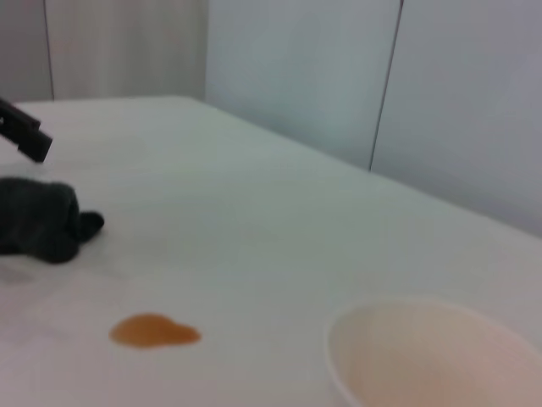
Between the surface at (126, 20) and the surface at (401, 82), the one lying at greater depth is the surface at (126, 20).
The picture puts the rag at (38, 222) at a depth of thirty-four centimetres.
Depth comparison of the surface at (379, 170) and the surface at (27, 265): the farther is the surface at (379, 170).
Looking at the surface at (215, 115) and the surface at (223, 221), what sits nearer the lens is the surface at (223, 221).
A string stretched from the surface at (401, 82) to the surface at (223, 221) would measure twenty-seven centimetres.
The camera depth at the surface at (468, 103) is fifty-one centimetres.
